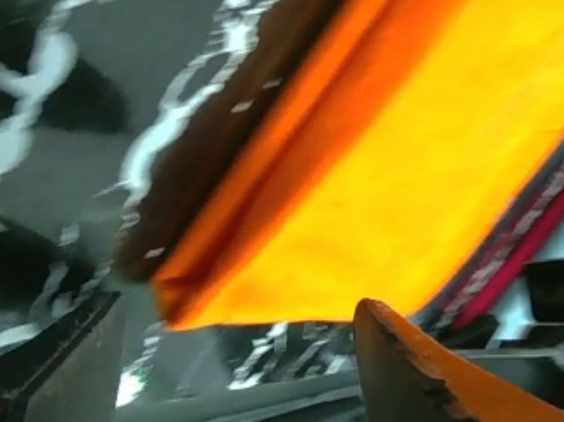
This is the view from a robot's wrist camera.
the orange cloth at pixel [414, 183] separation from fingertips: 10 cm
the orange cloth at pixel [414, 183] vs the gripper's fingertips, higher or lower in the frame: higher
